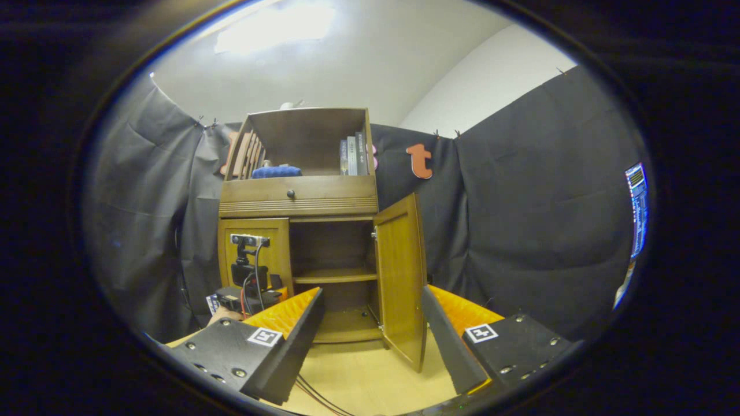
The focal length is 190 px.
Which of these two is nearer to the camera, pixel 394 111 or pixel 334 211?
pixel 334 211

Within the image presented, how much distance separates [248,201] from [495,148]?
1471mm

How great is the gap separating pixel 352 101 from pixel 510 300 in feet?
10.108

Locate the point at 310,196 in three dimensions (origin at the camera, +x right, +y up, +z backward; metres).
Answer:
(-0.199, 0.060, -0.591)

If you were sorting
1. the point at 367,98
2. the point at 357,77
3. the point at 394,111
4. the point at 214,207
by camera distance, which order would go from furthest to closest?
the point at 394,111 → the point at 367,98 → the point at 357,77 → the point at 214,207

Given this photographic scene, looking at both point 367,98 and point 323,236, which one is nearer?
point 323,236

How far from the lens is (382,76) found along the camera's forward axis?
1.833 metres

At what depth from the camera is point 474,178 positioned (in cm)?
120.4

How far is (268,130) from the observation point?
80.8 cm

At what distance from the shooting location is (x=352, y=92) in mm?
2080

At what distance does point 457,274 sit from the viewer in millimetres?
1131

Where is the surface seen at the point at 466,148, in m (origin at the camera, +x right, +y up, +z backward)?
(0.785, 0.597, -1.291)

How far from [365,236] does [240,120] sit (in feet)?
4.117

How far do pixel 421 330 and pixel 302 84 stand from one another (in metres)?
2.803

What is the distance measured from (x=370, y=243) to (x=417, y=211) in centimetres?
44.1

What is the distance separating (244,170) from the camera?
0.717 meters

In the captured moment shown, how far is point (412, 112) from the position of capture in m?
2.478

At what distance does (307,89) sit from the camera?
73.55 inches

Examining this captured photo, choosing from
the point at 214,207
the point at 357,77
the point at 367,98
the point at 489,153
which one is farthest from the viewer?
the point at 367,98

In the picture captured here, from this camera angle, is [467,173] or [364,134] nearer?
[364,134]

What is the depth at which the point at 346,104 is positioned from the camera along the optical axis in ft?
7.571

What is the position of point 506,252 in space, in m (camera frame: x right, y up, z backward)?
(0.815, -0.271, -0.882)

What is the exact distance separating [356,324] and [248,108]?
3.100 metres
